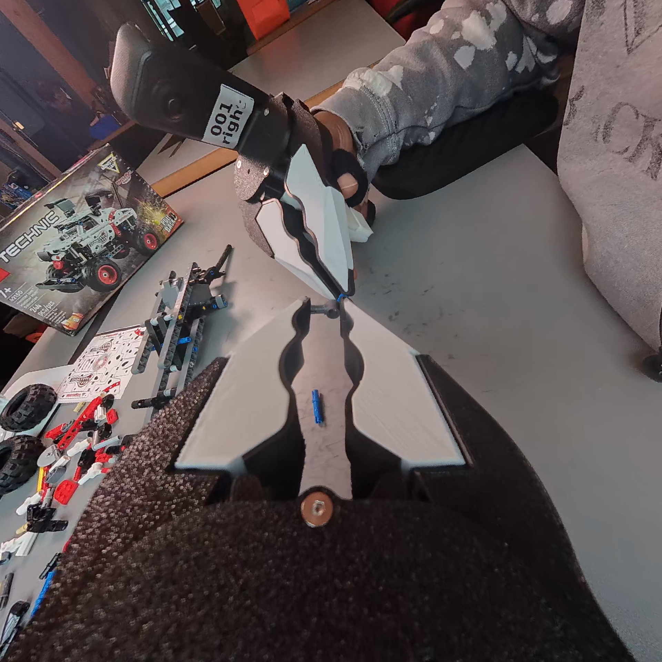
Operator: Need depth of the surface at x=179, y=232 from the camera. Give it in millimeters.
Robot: 504mm
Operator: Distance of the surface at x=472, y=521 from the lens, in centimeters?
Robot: 5.3cm
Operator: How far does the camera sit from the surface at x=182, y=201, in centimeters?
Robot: 59.3cm
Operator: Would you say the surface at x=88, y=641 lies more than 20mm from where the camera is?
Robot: yes
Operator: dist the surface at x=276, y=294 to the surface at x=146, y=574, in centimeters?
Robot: 26.2cm
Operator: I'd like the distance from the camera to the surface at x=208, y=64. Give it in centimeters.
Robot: 16.8cm
